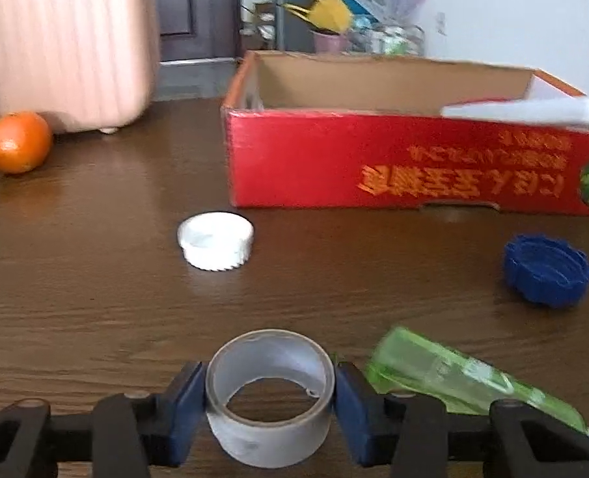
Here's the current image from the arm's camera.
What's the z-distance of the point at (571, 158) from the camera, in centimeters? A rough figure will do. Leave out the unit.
31
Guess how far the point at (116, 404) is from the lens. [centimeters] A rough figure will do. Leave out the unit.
9
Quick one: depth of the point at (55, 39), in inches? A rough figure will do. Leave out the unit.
16
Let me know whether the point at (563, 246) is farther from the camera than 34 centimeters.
No
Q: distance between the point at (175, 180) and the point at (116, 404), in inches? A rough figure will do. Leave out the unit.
12
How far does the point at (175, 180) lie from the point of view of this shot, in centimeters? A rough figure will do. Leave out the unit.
37
